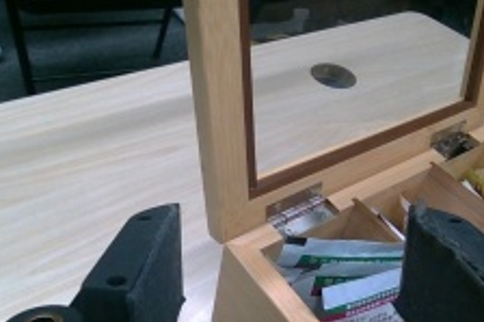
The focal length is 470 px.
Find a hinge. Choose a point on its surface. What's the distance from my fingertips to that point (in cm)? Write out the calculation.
Where the fingertips would meet: pixel (294, 249), depth ≈ 11.4 cm
Hinge: pixel (303, 210), depth ≈ 24.6 cm
Ahead = object depth - fingertip depth = 24.6 - 11.4 = 13.2 cm
Right of the fingertips ≈ 1.6 cm
Down from the fingertips ≈ -1.1 cm
Total distance = sqrt(ahead^2 + right^2 + down^2) = sqrt(13.2^2 + 1.6^2 + (-1.1)^2) = 13.3 cm
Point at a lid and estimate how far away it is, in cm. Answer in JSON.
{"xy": [344, 48], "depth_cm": 23.3}
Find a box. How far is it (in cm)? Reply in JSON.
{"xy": [381, 158], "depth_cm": 27.4}
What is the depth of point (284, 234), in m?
0.24
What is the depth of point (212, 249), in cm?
31.5
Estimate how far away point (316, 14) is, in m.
0.21
